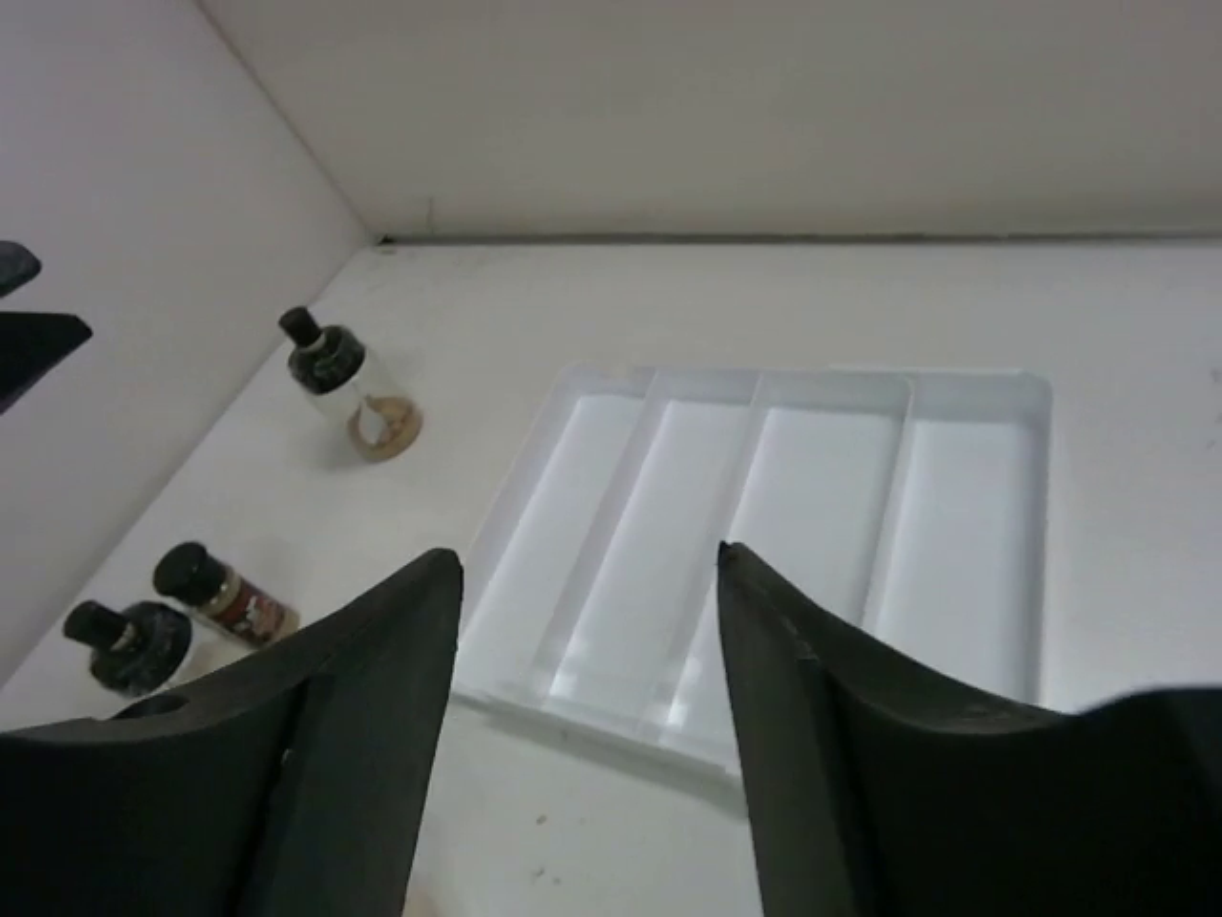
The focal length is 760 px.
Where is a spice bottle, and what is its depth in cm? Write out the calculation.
Pixel: (188, 574)
Endpoints: (212, 621), (239, 575)
Size in the image = √((239 − 212)² + (621 − 575)²) = 53 px
Real size ≈ 3.5 cm
Distance from the camera = focal length × real size / size in the image = 760 × 3.5 / 53 = 50.2 cm
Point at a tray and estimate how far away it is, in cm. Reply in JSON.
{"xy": [888, 488], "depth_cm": 47.1}
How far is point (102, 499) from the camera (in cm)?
71.1
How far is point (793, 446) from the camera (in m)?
0.515
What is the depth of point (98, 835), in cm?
5.1
